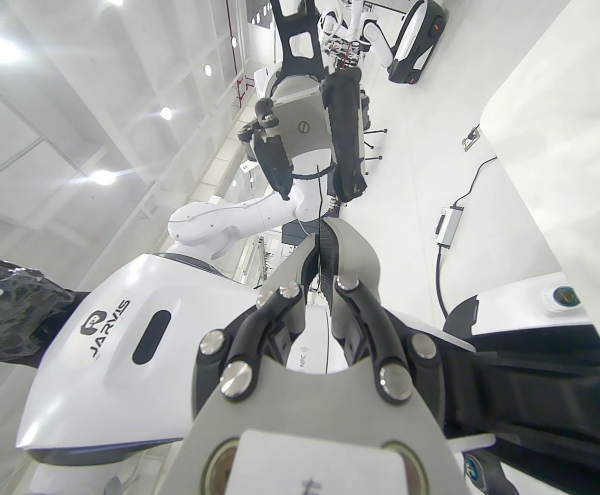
I'd like the distance from the camera to the point at (485, 61). Round it. Reply in plain English.
Answer:
Approximately 58 inches.
how about the point at (140, 99), is it farther than 430 inches from the camera
Answer:
no
Under 45 inches from the camera, the point at (563, 362)?
Answer:
yes
